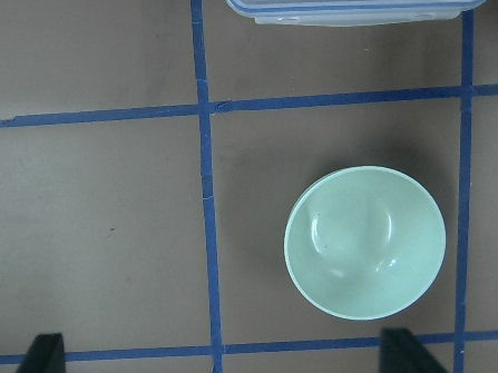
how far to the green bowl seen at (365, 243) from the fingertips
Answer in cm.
36
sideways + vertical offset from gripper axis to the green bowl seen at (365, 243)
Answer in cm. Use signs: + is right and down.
(16, 6)
